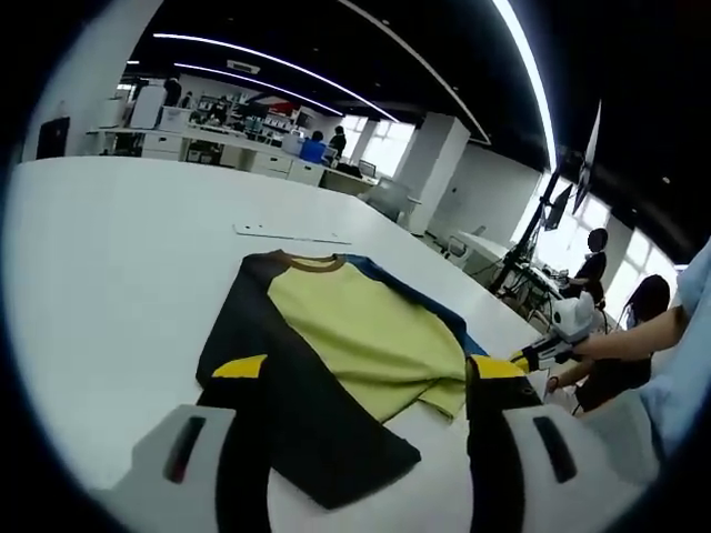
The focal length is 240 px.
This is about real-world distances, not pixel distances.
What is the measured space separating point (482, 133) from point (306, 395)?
5.230 meters

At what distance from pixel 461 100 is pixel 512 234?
2.811m

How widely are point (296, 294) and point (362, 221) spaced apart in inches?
22.47

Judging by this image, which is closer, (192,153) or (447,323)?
(447,323)

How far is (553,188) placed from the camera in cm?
74.5

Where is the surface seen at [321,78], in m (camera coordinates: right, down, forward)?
(-0.985, -3.929, 3.875)

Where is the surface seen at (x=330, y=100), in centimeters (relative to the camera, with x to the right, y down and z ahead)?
(-104.0, -452.5, 548.0)

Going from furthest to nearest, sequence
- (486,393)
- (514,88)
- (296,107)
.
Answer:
(296,107) > (514,88) > (486,393)

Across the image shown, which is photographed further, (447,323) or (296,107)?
(296,107)

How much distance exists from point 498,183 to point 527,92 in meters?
2.555

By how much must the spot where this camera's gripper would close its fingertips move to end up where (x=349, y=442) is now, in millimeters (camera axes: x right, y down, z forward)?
(-12, 103, 28)

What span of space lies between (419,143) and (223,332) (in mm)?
4879

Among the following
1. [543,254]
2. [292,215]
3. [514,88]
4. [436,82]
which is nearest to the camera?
[292,215]

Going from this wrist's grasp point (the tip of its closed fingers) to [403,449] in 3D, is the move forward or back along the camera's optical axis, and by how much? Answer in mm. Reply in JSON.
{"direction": "forward", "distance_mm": 30}

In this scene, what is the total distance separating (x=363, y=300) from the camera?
0.376 metres

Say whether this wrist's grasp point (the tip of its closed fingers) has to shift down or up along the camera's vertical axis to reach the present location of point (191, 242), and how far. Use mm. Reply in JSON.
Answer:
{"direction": "up", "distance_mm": 79}

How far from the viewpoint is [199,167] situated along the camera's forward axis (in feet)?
2.209

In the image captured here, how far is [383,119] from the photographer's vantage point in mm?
5438

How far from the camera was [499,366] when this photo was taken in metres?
0.090

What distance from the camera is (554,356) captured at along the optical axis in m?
0.275

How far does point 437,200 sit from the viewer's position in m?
4.595

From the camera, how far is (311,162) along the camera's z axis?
2362 mm

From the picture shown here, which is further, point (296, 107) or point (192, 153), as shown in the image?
point (296, 107)

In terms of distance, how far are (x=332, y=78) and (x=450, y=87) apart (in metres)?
2.760

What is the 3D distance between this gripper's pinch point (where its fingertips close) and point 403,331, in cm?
22.7

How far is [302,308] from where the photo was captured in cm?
29.1

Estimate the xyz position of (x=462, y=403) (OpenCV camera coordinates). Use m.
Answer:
(0.119, 0.179, 0.234)
